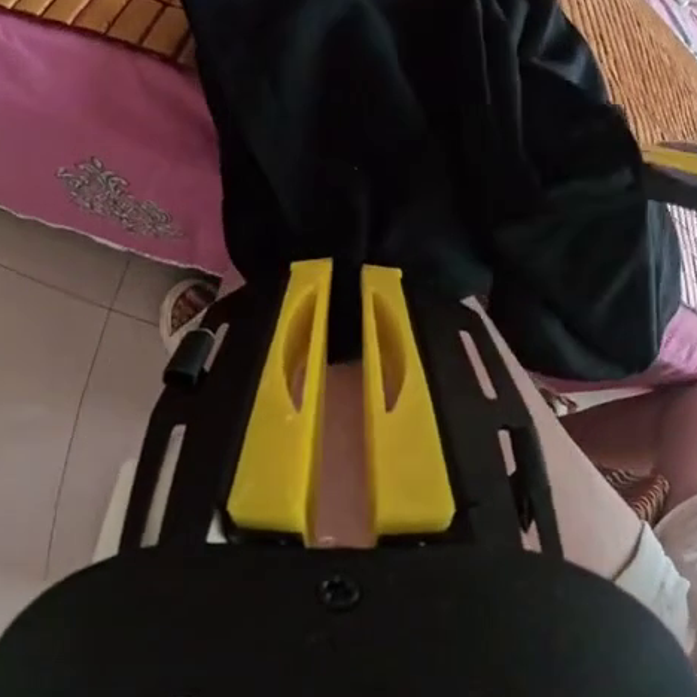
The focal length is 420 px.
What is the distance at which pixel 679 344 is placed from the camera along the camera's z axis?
0.56 m

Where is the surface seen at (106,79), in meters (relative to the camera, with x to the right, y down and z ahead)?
(-0.191, -0.196, 0.246)

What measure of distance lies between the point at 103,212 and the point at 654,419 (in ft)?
3.33

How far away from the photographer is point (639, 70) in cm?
63.0

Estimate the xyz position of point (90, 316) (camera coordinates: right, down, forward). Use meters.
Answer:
(-0.553, -0.047, 0.803)

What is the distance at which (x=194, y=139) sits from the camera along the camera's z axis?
286 mm

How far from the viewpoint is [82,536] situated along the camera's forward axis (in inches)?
30.14

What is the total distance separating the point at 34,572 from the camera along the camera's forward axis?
715 mm

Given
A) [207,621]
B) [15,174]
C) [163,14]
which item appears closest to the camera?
[207,621]

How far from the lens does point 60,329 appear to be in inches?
30.59

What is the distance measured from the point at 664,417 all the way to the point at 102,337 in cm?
116.7

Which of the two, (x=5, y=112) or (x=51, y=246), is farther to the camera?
(x=51, y=246)

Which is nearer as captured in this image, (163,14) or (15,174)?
(163,14)

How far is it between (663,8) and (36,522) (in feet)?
7.82

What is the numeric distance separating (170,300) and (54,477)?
0.46 metres

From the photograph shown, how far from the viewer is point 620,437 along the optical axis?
80.2 centimetres

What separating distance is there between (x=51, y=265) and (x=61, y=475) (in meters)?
0.45

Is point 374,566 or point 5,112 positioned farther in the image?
point 5,112

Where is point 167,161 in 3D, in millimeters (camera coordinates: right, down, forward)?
(-149, -145, 297)

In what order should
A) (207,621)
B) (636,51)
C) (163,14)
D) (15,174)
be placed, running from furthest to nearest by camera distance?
1. (636,51)
2. (15,174)
3. (163,14)
4. (207,621)

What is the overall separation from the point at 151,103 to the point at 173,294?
23.84 inches

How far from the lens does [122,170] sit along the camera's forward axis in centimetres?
31.9

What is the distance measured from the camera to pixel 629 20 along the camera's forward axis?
0.68 m
